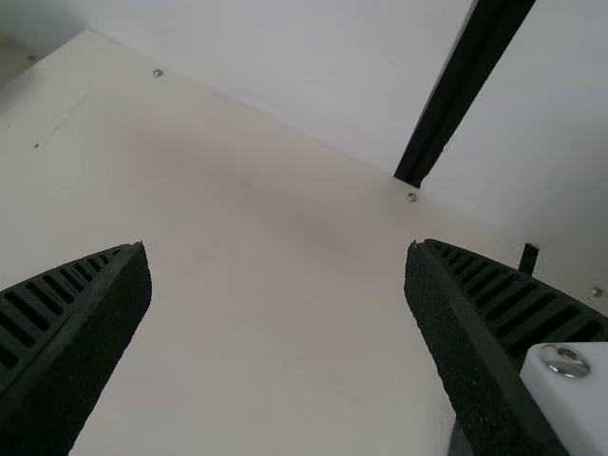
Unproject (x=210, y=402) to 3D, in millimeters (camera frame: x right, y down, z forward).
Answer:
(-95, 177, 376)

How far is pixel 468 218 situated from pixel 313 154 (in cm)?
22.9

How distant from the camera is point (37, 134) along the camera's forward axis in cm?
51.4

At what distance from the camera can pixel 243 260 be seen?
1.475 ft

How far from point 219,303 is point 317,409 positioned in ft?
0.508

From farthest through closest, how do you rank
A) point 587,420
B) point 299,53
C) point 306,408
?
point 299,53
point 306,408
point 587,420

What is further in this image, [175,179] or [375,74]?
[175,179]

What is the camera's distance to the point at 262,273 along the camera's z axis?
0.444 m

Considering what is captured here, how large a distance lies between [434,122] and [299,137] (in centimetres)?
19.8

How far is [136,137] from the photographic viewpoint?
1.718 feet

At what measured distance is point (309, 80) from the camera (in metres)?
0.465

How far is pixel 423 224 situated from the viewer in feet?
1.614

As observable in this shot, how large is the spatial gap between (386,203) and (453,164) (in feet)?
0.320

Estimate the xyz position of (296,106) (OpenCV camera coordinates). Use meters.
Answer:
(-0.011, -0.167, 0.516)

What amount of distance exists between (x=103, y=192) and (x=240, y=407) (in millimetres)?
317

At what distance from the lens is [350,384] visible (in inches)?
15.51

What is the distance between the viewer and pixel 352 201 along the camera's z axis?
0.500 m

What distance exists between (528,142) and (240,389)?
0.392 m

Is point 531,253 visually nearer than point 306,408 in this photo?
No

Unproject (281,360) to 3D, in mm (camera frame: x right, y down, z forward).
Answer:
(-25, 143, 400)

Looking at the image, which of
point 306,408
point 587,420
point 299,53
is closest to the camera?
point 587,420

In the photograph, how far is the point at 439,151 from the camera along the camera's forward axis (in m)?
0.451

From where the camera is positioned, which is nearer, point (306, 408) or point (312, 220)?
point (306, 408)
